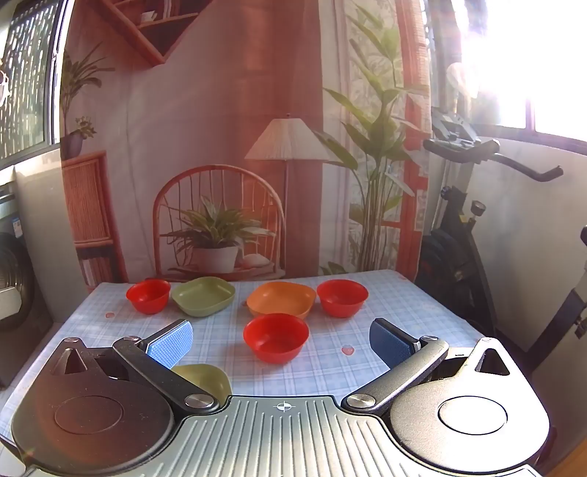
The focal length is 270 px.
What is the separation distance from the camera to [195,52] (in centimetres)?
60.6

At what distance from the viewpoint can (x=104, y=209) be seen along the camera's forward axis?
0.75m

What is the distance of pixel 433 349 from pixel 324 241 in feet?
2.69

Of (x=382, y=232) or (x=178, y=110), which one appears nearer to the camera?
(x=178, y=110)

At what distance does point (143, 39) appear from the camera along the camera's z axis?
21.98 inches

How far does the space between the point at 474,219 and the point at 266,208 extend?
2.310 feet

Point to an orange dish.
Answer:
(281,299)

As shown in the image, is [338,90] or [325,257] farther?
[325,257]

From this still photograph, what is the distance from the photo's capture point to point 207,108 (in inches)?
26.85

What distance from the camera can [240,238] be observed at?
0.85 metres

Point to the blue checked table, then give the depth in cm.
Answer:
[330,367], 46.2 cm

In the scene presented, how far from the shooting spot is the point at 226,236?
0.84 metres

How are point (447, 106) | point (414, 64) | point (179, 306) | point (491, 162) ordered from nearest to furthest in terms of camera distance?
point (179, 306) → point (414, 64) → point (491, 162) → point (447, 106)

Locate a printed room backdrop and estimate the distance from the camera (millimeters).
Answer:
(220,147), 730 millimeters

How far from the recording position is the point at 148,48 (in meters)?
0.57

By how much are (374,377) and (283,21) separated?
3.068 ft

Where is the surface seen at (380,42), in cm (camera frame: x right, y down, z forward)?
(32.1, -68.2, 63.7)

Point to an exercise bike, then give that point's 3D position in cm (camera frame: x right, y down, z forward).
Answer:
(462, 228), at (64.4, -9.7, 81.4)

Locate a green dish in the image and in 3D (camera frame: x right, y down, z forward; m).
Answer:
(204, 295), at (-0.200, 0.106, 0.695)

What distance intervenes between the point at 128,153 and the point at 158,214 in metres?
0.22

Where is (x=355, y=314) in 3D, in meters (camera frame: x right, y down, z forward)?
(0.173, 0.136, 0.610)

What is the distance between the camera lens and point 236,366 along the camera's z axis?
0.47 meters
